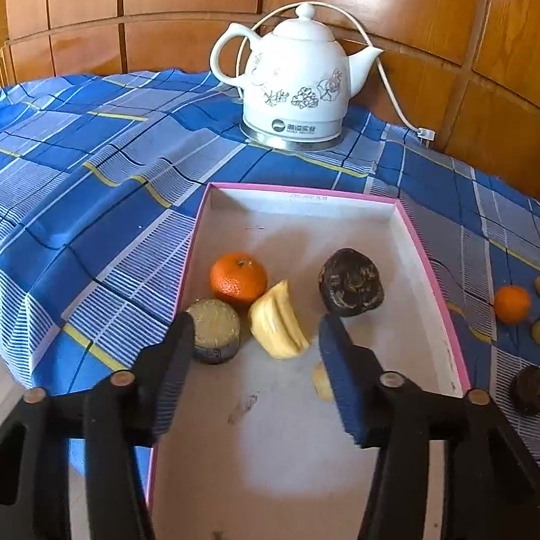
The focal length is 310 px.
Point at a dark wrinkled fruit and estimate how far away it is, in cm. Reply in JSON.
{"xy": [351, 283], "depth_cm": 20.8}
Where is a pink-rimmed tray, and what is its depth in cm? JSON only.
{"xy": [379, 340], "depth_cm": 20.3}
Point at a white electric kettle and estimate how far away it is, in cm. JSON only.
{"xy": [298, 82], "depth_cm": 33.6}
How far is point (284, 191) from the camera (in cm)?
28.1
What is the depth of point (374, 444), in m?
0.061
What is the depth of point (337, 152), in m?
0.401
